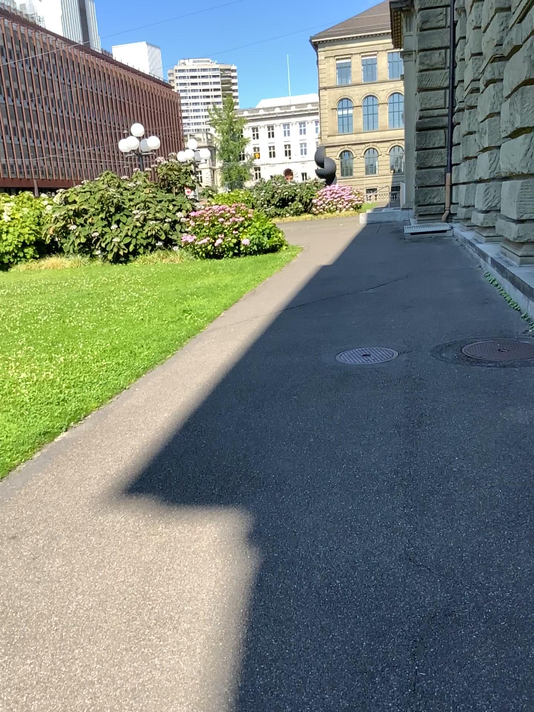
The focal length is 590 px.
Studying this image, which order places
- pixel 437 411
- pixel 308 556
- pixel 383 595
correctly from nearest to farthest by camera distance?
pixel 383 595
pixel 308 556
pixel 437 411

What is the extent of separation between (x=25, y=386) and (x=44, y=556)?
2.35 m

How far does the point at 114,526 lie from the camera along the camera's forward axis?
2848 millimetres

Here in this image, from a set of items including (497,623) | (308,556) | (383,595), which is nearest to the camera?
(497,623)

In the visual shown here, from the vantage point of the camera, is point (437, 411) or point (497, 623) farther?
point (437, 411)

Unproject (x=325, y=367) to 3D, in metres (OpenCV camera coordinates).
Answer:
(0.50, 0.16, 4.95)

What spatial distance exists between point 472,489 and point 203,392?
7.65 ft

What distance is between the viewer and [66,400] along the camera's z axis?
14.8ft

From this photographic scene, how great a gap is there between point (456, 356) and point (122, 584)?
3421 millimetres

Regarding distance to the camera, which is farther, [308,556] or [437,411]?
[437,411]

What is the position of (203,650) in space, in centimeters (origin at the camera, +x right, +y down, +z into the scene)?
(-21, 103, 203)

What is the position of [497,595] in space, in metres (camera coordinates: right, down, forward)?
(0.84, 0.89, 2.14)

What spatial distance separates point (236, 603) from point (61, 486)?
1462 millimetres

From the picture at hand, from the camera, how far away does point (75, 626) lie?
2186mm

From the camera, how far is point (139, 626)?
2162mm

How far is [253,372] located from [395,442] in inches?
69.4

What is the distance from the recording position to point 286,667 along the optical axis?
6.34 ft

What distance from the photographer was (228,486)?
3137 millimetres

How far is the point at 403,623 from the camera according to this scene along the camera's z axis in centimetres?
206

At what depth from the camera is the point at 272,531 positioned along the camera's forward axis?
2684 millimetres

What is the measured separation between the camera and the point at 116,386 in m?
4.86

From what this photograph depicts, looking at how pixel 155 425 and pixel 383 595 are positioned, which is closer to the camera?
pixel 383 595

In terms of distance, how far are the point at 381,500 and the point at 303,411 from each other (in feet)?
4.22
